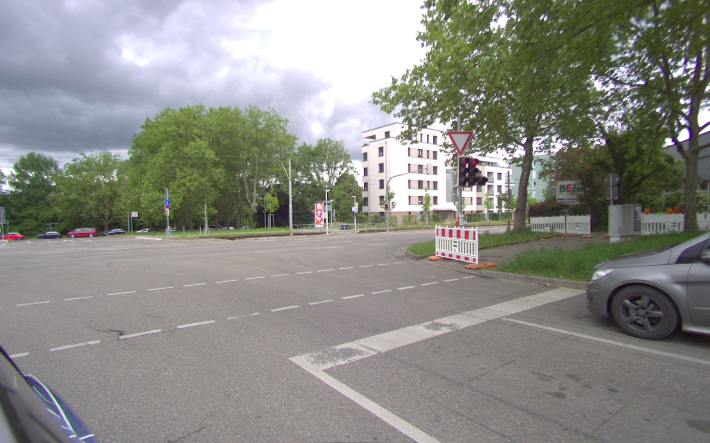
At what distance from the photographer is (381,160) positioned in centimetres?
6598

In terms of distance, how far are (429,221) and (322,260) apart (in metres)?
47.1

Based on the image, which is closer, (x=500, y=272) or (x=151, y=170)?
(x=500, y=272)

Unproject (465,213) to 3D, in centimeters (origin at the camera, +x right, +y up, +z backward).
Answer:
(2305, 135, -7339)

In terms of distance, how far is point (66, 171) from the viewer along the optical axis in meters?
76.1

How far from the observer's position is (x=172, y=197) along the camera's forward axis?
1775 inches

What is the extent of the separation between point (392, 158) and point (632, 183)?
44870 mm

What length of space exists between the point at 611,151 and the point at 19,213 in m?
94.9

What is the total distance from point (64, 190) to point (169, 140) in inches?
1605

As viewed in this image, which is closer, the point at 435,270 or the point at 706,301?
the point at 706,301

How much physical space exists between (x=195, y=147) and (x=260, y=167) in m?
19.5

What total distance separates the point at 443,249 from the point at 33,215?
88751 mm

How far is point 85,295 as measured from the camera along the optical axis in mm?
7517

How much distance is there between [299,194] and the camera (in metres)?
60.6

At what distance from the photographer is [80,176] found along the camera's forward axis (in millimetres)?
74453

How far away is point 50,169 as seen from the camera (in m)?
78.3

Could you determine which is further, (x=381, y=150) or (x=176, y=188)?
(x=381, y=150)

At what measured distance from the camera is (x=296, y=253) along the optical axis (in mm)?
15425

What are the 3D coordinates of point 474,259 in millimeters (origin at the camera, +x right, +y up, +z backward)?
(3466, -1063, -10229)

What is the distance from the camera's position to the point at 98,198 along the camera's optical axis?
240 ft

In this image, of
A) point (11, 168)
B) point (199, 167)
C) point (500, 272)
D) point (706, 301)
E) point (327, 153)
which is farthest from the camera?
point (11, 168)

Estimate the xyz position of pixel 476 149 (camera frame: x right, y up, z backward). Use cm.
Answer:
(893, 485, -2588)

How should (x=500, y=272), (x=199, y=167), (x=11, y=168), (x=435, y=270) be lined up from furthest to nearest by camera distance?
(x=11, y=168), (x=199, y=167), (x=435, y=270), (x=500, y=272)
